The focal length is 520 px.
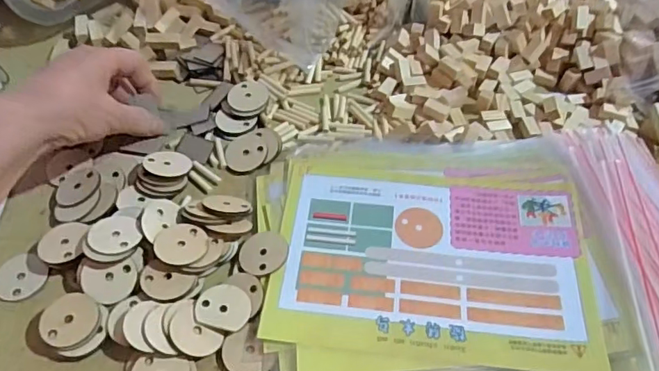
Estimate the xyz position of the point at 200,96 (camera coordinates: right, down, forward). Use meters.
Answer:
(-0.115, -0.080, 0.465)

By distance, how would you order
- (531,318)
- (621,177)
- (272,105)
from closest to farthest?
(531,318), (621,177), (272,105)

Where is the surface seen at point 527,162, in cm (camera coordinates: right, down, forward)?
(15.4, -1.8, 40.4)

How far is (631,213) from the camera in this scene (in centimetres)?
35.6

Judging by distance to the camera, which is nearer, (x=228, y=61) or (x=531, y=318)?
(x=531, y=318)

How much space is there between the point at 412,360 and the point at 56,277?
24.8cm

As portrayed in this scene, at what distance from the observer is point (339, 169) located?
1.339 feet

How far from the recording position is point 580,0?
1.532 ft

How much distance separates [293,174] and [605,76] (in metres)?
0.29

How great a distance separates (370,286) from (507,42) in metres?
0.27

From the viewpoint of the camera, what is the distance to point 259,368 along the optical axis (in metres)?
0.32

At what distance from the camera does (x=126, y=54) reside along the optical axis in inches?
16.15

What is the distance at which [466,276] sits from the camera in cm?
35.1

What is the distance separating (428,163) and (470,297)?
115 mm

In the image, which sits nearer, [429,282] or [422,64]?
[429,282]

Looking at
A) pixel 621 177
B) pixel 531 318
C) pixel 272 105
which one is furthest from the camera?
pixel 272 105

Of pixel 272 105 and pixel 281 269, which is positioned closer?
pixel 281 269

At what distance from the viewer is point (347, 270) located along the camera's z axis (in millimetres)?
354

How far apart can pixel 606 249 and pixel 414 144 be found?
6.30 inches

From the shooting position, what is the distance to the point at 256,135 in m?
0.43

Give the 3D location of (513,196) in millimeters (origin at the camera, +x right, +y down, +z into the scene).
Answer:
(137, 8, 387)

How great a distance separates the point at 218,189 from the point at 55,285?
130 millimetres

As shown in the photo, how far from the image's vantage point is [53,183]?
400mm
